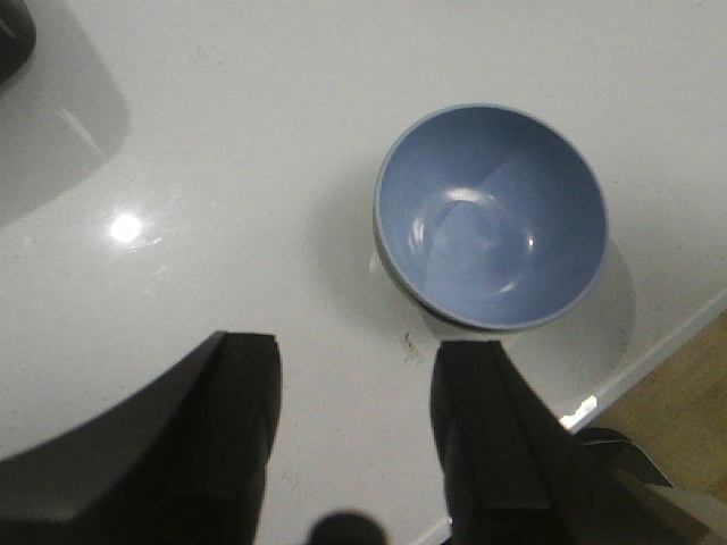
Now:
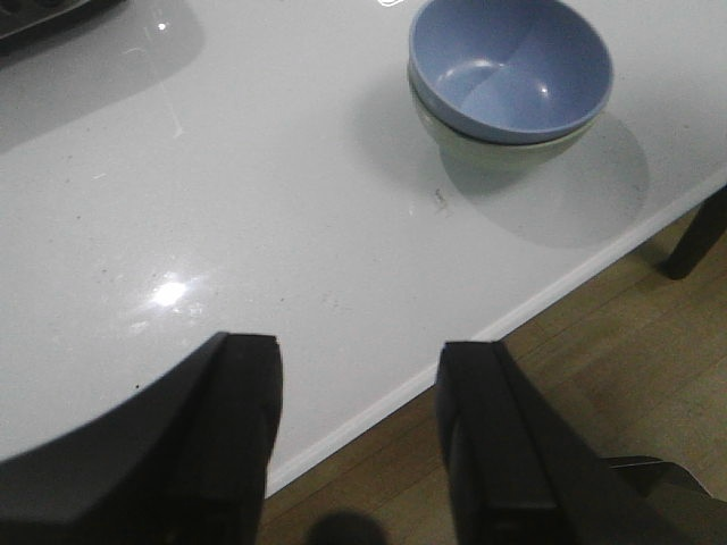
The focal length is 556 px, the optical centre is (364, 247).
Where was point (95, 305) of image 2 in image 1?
hidden
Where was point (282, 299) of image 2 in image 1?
hidden
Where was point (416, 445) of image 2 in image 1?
hidden
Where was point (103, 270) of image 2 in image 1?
hidden
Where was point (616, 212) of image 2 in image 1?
[595, 363]
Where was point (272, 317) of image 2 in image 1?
hidden
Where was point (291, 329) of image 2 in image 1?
hidden
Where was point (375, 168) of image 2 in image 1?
[334, 308]
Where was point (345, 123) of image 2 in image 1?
[299, 245]
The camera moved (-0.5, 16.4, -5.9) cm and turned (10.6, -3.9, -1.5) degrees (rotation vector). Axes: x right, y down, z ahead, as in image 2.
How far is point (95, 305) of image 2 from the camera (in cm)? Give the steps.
In image 1: hidden, so can't triangulate
Depth ≈ 36.5 cm
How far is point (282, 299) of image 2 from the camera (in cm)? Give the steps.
In image 1: hidden, so can't triangulate
Depth ≈ 36.2 cm
